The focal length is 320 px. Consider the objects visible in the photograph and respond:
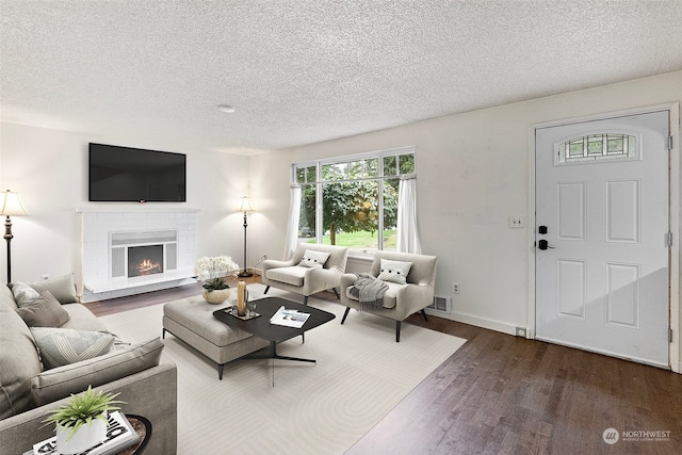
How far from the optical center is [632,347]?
2838 millimetres

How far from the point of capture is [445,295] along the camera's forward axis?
3957 millimetres

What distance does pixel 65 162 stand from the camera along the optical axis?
454 cm

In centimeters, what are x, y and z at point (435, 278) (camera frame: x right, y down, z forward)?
(118, 64, 396)

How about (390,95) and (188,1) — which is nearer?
(188,1)

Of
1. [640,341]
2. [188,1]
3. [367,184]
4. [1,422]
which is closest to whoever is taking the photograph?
[1,422]

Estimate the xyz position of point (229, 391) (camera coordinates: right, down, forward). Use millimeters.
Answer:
(-826, 1217, 2352)

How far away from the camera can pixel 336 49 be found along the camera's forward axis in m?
2.30

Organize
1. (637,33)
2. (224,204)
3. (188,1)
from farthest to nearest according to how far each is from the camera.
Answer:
(224,204) → (637,33) → (188,1)

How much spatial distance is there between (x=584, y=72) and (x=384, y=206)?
8.67ft

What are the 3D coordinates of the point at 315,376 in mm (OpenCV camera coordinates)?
(-203, 1212, 2576)

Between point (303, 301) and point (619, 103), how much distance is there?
4170mm

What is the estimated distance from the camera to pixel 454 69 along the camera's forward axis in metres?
2.64

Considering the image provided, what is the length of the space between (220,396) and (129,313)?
2.54m

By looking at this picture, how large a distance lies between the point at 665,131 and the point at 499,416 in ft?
8.98

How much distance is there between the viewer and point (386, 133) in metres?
4.50

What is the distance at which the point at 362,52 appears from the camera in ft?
7.71

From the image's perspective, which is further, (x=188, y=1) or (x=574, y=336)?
(x=574, y=336)

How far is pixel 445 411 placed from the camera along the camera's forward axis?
2.13 metres

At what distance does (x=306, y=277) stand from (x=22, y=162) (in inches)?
159

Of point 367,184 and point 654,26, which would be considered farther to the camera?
point 367,184

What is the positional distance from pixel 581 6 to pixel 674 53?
1211 mm

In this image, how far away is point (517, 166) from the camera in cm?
341
